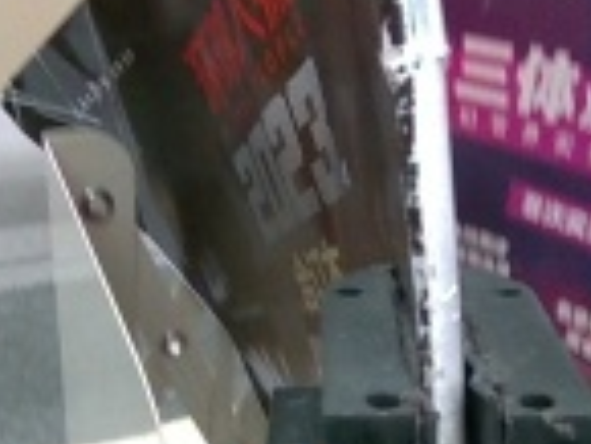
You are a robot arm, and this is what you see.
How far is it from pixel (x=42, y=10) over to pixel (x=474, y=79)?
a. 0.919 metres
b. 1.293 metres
b.
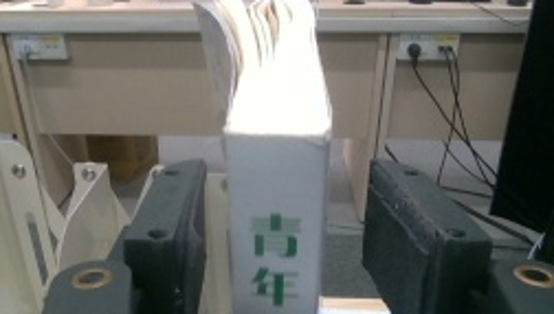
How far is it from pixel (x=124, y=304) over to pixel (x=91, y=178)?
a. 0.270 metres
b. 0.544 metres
a.
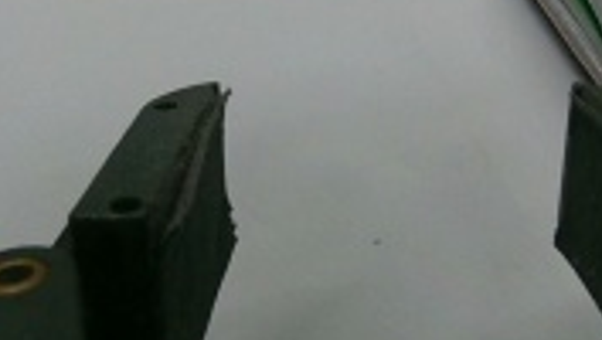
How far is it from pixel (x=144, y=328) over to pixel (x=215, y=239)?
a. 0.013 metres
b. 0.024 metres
b.
